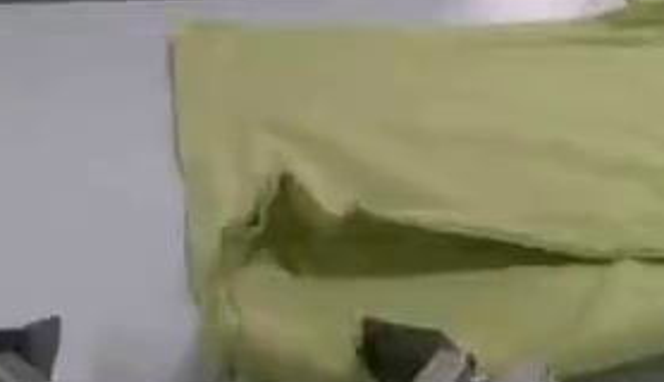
1. If I'm looking through this camera, how far away is the spot at (383,173) (cm)? Leave out the unit.
32.6
2. the spot at (149,132) or the spot at (605,232) nearer to camera
spot at (605,232)
3. How far into the scene is the spot at (340,294), counting from the camera (cm)? Leave out the unit.
25.5
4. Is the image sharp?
No, it's blurry and low resolution.
5. am i right that the shirt at (548,173) is further from camera than the spot at (96,297)
Write 1 for yes and 0 for no.
1
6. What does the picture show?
A yellowish-green piece of cloth lies on a pale surface, with dark gripper tips at the bottom edge.
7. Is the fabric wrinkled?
Yes, the fabric has folds and creases in it.
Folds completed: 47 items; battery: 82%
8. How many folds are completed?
47 items
